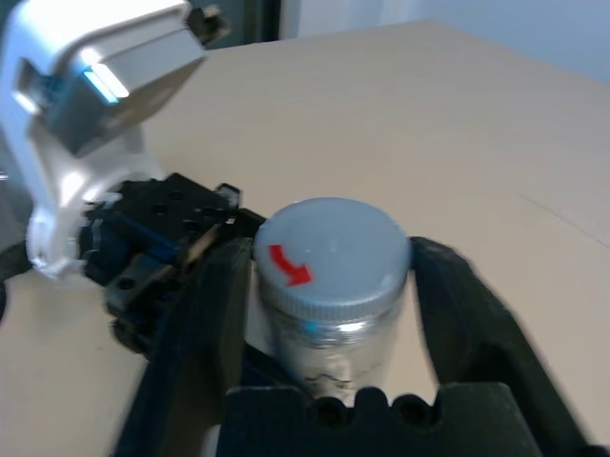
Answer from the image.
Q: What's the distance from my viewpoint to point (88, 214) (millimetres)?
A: 157 mm
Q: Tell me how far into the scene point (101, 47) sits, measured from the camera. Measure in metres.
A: 0.108 m
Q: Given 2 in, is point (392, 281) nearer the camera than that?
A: No
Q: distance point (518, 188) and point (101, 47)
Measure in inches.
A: 20.2 in
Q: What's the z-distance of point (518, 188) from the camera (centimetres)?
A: 48.7 cm
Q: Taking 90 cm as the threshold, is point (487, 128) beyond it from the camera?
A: No
